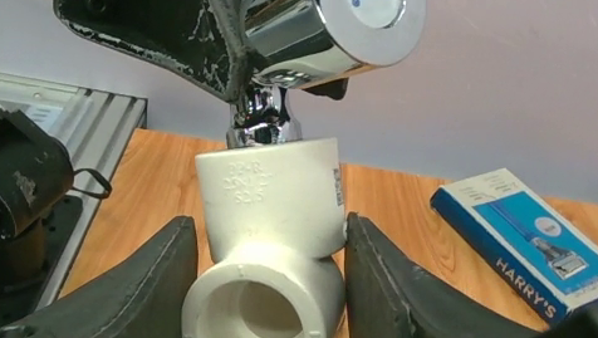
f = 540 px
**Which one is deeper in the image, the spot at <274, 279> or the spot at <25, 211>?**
The spot at <25, 211>

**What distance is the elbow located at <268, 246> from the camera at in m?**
~0.123 m

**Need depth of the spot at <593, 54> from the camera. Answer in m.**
~0.656 m

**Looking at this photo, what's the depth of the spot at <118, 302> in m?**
~0.086 m

